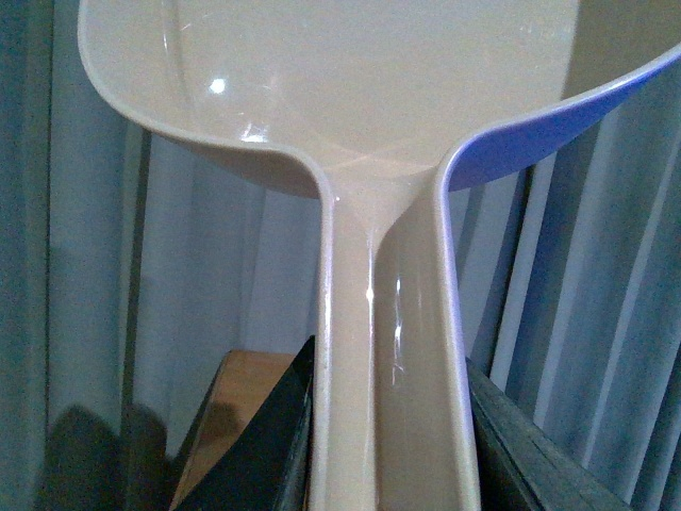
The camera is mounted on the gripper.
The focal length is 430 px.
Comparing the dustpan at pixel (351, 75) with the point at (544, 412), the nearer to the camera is the dustpan at pixel (351, 75).
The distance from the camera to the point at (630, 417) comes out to 840 mm.
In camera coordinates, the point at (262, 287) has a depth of 763 mm.
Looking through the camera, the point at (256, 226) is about 739 mm away.
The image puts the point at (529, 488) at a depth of 62 mm.
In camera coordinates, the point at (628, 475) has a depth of 850 mm.
